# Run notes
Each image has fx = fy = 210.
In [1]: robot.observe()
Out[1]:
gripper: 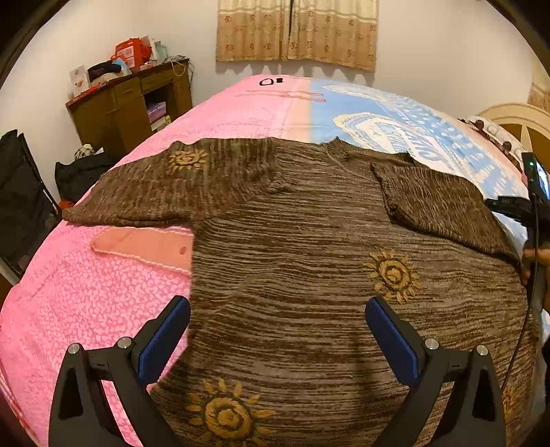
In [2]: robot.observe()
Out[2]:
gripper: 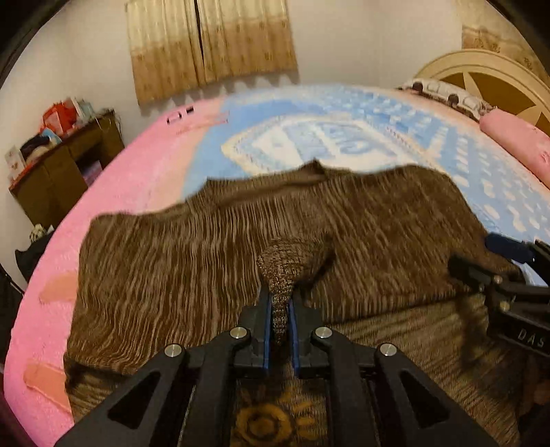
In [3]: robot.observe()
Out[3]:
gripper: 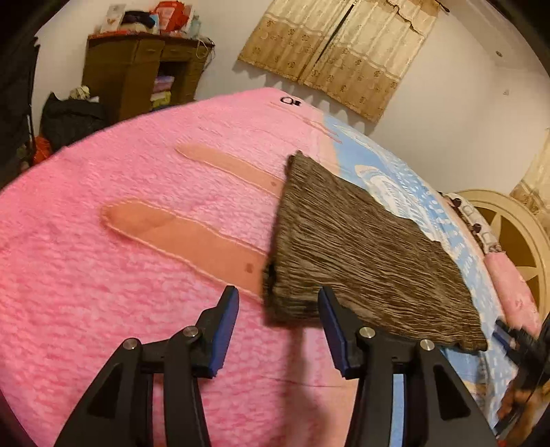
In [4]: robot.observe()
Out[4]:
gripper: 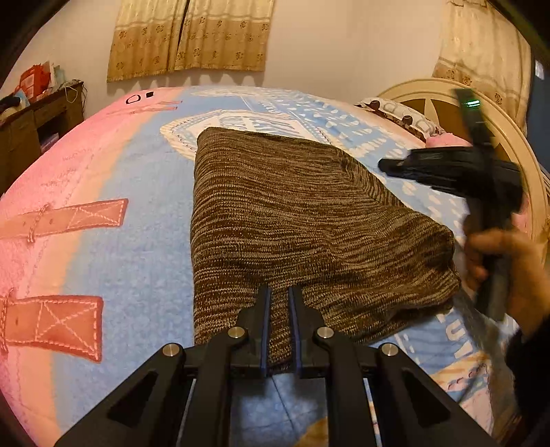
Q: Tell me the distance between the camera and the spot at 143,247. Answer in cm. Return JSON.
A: {"result_cm": 14.9}
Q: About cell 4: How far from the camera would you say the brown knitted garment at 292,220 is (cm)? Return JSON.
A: {"result_cm": 14.4}
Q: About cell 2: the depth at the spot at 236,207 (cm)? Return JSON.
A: {"result_cm": 20.5}
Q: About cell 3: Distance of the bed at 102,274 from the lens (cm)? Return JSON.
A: {"result_cm": 9.2}
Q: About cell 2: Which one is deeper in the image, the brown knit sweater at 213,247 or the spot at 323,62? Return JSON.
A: {"result": "spot at 323,62"}
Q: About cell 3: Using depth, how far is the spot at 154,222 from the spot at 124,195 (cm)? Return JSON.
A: {"result_cm": 3.9}
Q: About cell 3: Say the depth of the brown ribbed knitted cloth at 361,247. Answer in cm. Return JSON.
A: {"result_cm": 20.9}
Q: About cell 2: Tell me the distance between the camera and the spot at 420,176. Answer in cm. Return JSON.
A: {"result_cm": 19.6}
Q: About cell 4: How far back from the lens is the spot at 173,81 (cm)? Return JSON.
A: {"result_cm": 142.2}
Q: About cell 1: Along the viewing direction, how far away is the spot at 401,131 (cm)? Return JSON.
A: {"result_cm": 41.0}
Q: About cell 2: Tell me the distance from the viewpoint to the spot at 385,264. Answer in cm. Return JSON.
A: {"result_cm": 14.5}
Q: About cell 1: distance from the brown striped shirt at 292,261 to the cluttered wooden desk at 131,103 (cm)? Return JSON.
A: {"result_cm": 166.8}
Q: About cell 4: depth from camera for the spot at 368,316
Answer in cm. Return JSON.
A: {"result_cm": 12.1}
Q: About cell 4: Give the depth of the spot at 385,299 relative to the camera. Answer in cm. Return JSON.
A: {"result_cm": 12.5}
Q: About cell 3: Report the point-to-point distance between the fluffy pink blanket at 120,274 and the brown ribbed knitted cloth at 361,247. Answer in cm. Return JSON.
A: {"result_cm": 21.1}
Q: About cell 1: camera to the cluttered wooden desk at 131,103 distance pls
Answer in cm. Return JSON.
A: {"result_cm": 101.7}
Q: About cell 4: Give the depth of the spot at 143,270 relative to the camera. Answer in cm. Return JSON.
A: {"result_cm": 13.6}
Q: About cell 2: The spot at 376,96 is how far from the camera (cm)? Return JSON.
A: {"result_cm": 66.3}
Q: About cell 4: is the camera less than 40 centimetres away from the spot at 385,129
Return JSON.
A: {"result": false}
